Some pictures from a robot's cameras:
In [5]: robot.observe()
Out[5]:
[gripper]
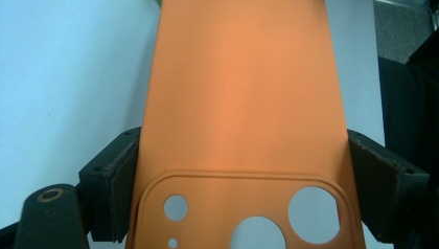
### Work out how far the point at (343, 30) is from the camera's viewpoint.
21.8 centimetres

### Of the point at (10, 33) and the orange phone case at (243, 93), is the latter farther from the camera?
no

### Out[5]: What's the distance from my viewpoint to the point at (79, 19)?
19.4 centimetres

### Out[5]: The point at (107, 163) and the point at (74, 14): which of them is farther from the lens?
the point at (74, 14)

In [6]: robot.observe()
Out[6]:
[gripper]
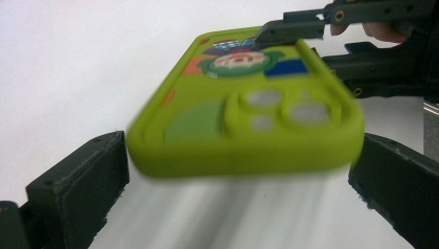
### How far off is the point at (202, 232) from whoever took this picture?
16.8 centimetres

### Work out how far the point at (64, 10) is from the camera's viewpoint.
27.4 centimetres

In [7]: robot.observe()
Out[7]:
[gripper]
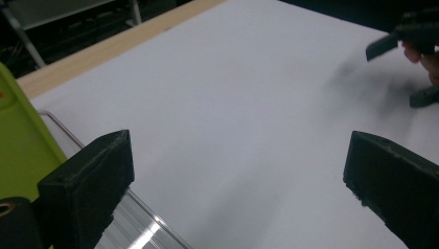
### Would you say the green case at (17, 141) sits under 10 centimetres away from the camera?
no

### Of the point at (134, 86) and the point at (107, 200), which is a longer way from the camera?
the point at (134, 86)

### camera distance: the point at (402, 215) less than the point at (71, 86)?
yes

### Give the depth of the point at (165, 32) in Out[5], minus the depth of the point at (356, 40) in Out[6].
-22.1 centimetres

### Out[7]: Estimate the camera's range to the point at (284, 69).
37.2 centimetres

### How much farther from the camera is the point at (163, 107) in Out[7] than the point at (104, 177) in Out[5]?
24.4 centimetres

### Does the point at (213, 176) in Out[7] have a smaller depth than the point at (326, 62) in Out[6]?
no

